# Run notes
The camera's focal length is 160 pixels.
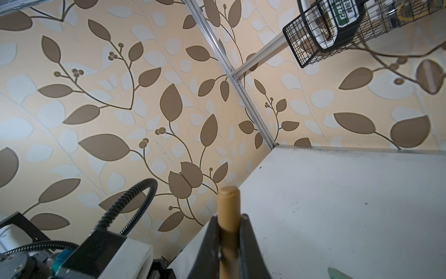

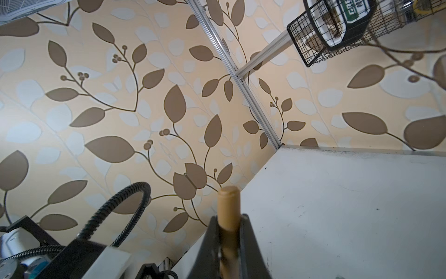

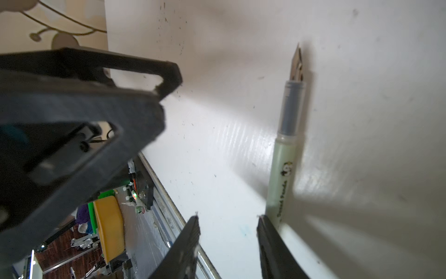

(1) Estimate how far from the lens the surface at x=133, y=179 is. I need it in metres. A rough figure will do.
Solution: 0.32
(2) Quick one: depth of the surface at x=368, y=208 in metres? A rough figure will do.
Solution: 0.07
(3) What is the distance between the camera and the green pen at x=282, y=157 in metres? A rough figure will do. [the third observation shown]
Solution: 0.09
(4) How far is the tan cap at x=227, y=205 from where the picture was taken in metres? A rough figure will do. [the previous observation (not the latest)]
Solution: 0.08
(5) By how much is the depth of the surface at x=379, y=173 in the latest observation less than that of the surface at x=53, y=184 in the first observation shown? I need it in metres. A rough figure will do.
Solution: 0.46
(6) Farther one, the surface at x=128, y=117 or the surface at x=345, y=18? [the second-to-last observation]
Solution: surface at x=128, y=117
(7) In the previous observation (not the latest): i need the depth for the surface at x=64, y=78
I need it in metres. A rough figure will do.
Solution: 0.55
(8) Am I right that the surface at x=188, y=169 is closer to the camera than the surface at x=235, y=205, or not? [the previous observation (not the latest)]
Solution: nope
